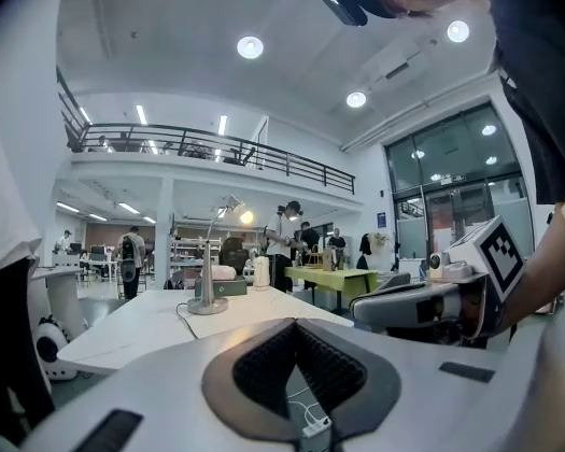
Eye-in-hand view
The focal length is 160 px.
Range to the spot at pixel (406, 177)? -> 402.1 cm.
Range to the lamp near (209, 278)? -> 54.7 cm.
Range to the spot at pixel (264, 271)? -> 84.6 cm.
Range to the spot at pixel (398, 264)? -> 358.2 cm.
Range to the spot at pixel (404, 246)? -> 386.8 cm.
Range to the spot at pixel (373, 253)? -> 432.8 cm.
